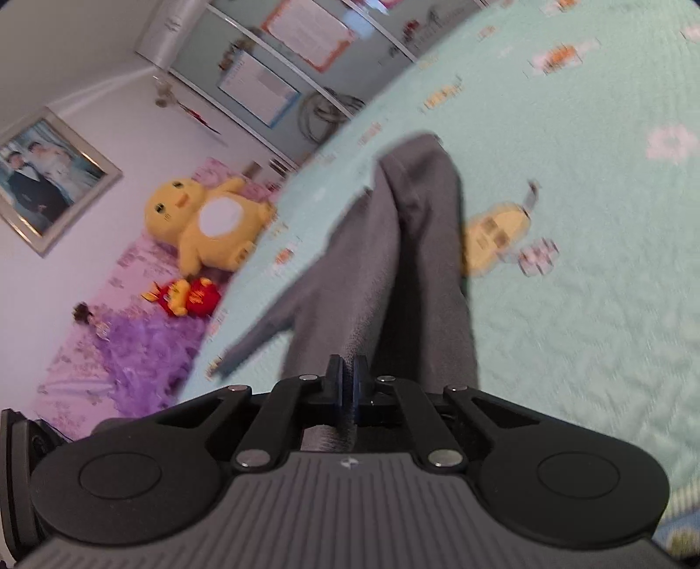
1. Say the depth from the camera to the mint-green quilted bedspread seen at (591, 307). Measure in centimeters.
Approximately 17.3 cm.
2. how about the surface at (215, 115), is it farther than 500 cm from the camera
No.
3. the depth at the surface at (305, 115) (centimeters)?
234.3 cm, roughly.
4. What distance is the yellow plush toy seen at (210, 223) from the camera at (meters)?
1.375 m.
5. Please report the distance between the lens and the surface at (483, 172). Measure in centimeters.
36.6 cm or so.
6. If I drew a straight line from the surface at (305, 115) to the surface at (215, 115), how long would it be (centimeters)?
About 75.9 cm apart.
